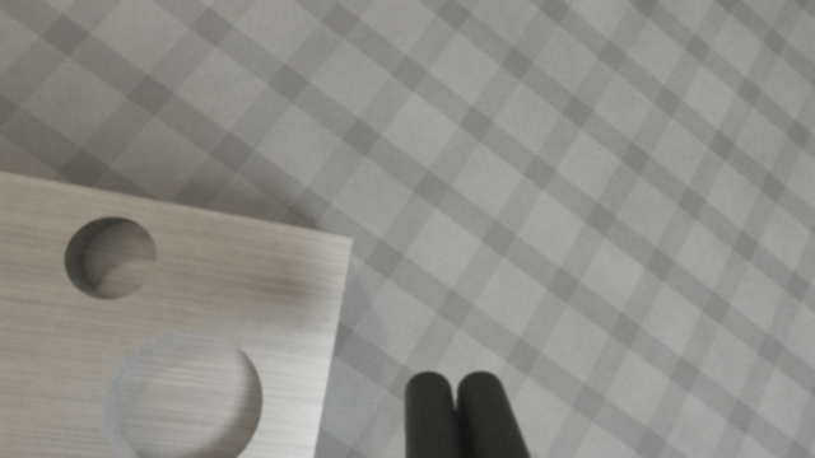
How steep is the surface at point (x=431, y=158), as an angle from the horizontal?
0 deg

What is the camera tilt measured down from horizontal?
75 deg

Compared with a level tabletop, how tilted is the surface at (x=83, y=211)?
0 deg

